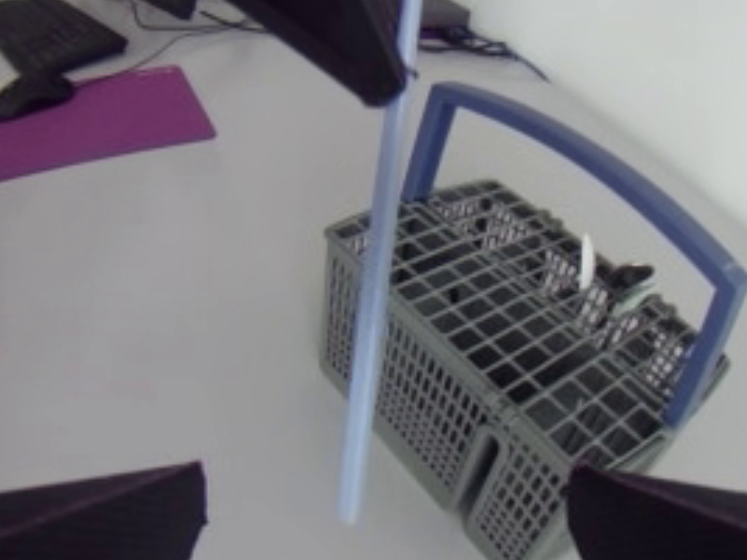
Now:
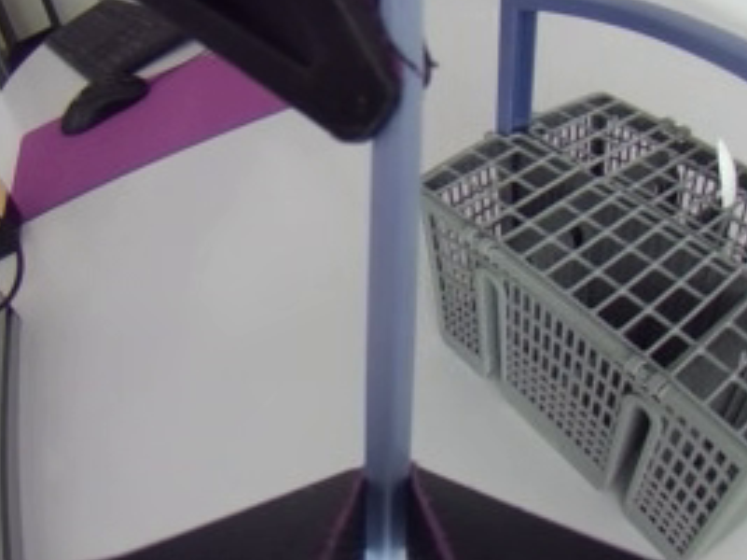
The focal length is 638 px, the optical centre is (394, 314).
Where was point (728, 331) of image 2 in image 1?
[570, 383]
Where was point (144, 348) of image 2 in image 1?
[49, 335]
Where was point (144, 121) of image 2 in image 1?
[68, 123]
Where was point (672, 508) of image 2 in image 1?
[510, 525]
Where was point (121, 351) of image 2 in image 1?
[27, 335]
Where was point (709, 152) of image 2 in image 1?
[574, 243]
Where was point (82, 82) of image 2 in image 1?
[12, 72]
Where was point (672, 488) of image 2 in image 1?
[511, 507]
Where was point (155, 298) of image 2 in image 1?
[63, 291]
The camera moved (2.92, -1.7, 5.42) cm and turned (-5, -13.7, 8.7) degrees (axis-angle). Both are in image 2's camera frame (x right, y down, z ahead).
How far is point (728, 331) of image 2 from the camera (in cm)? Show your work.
Match in image 1: (570, 383)
Lens distortion: too large to triangulate
Depth ≈ 22.6 cm
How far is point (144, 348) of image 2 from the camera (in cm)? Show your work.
Match in image 1: (49, 335)
Lens distortion: too large to triangulate
Depth ≈ 43.7 cm
